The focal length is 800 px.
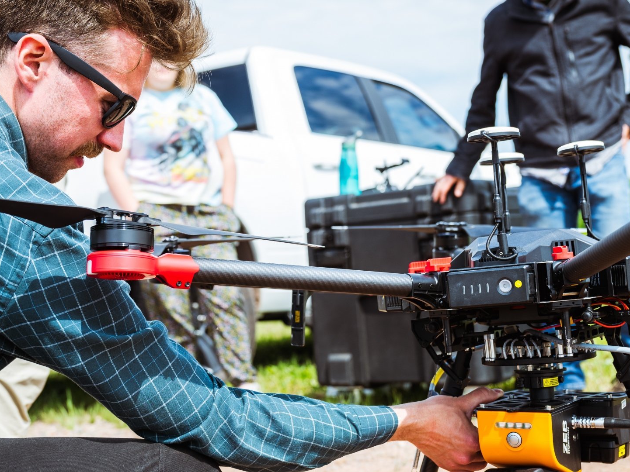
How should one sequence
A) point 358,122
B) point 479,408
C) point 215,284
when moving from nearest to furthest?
point 215,284, point 479,408, point 358,122

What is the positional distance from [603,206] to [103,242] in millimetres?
2914

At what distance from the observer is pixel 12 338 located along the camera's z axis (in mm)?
1380

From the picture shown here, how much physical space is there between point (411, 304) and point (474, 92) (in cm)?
251

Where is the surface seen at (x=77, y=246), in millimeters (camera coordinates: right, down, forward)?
(-418, 18, 1401)

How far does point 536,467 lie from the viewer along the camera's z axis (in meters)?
1.56

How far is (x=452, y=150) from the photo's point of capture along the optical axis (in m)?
6.46

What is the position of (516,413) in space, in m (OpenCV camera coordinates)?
(0.40, 0.35, 1.57)

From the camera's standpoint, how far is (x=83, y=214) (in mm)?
1171

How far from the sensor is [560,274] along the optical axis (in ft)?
4.50

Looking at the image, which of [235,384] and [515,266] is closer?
[515,266]

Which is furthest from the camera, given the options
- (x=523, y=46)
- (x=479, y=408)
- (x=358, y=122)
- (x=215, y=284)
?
(x=358, y=122)

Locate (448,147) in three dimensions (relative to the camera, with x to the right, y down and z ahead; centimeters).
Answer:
(109, -72, 651)

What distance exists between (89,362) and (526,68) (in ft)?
9.56

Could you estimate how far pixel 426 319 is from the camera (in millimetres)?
1724

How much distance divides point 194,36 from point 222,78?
378cm

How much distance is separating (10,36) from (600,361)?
4.22m

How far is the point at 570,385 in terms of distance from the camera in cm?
343

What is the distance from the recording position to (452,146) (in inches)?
257

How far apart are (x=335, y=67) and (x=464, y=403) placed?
4604 mm

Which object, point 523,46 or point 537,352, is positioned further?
point 523,46

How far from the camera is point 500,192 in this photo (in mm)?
1567
